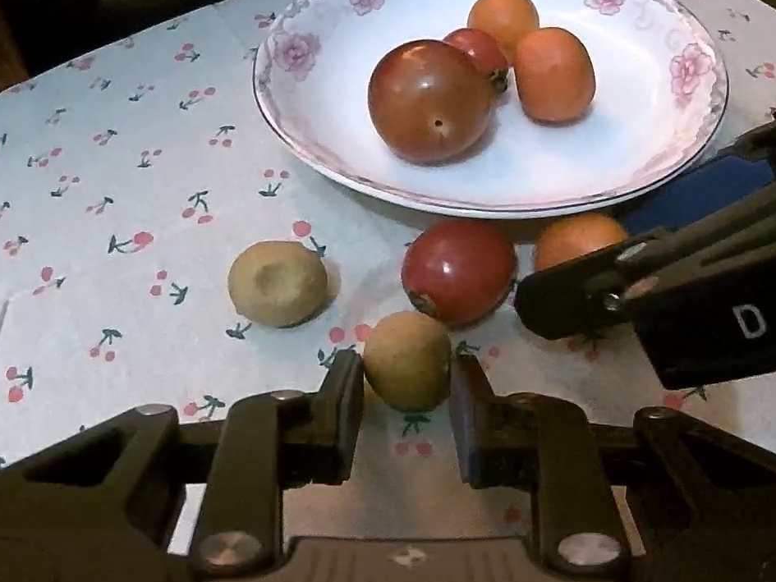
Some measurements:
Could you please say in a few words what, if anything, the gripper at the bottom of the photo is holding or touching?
A small, round, tan object

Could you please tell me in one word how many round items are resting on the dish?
Four

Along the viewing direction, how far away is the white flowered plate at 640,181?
0.176 m

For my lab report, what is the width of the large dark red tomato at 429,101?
0.042 m

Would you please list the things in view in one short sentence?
There are red and orange tomatoes or small fruits, two round tan objects, a white flowered plate, a cherry-print cloth and black gripper parts.

